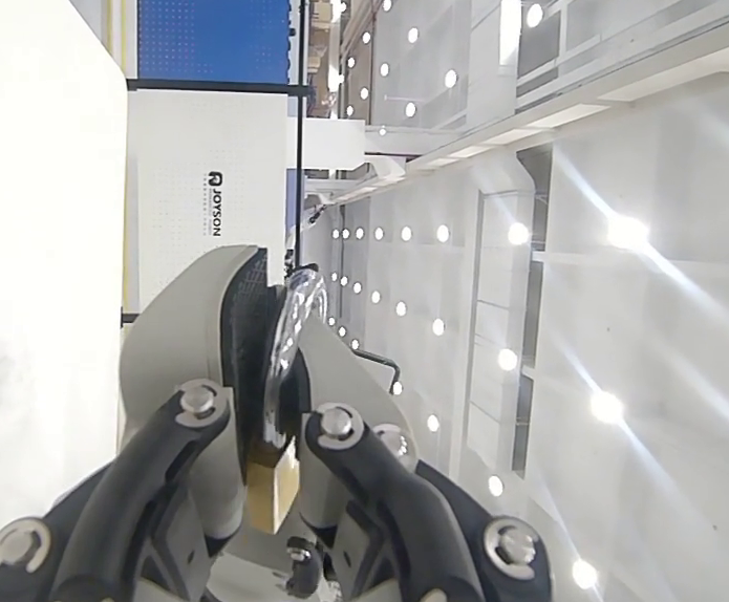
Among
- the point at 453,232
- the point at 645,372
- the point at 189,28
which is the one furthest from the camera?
the point at 453,232

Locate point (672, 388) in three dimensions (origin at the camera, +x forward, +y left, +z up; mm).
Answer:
(5887, -3303, -947)

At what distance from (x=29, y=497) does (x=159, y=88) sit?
2926 millimetres

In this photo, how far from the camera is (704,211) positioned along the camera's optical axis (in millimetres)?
5612

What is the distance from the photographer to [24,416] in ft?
1.052

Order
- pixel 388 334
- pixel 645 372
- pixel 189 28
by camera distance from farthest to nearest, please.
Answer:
pixel 388 334 > pixel 645 372 > pixel 189 28

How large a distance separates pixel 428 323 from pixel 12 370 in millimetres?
8374

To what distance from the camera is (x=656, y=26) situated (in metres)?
5.802

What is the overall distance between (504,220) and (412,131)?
2.145 m

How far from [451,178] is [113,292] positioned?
26.322 ft

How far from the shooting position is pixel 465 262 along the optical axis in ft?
26.206

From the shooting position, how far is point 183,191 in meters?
2.878

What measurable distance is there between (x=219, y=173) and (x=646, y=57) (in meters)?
4.899

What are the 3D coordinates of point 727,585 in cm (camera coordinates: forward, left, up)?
(539.6, -365.2, -286.7)

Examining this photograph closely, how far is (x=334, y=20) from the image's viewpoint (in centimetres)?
841.4

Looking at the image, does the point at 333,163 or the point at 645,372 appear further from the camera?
the point at 333,163

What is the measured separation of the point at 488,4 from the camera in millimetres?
7228

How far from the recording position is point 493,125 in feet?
22.953

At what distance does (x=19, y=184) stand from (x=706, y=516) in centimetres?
688.4

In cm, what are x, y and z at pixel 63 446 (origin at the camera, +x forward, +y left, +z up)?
(40.5, 26.5, -13.0)

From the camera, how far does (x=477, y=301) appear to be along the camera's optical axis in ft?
26.120

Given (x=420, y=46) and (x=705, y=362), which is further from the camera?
(x=420, y=46)

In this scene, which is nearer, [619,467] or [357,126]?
[619,467]
